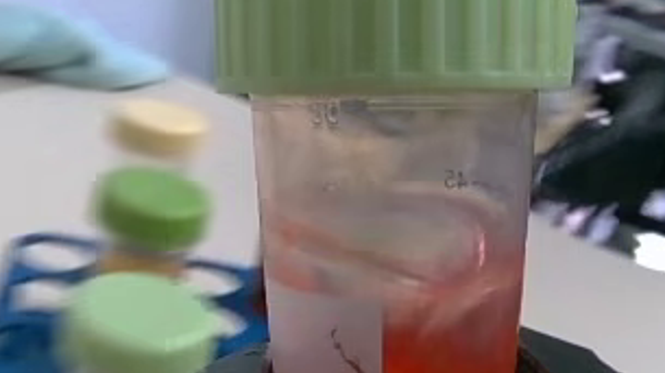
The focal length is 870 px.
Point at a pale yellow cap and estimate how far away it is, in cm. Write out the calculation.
Pixel: (147, 127)
Endpoints: (112, 129), (206, 129)
Span in the image = 206 - 112 = 94 px
Real span ≈ 3.4 cm
Depth = focal length × real span / span in the image = 870 × 3.4 / 94 = 31.5 cm
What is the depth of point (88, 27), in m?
0.722
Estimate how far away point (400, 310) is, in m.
0.075
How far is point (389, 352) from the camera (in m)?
0.075
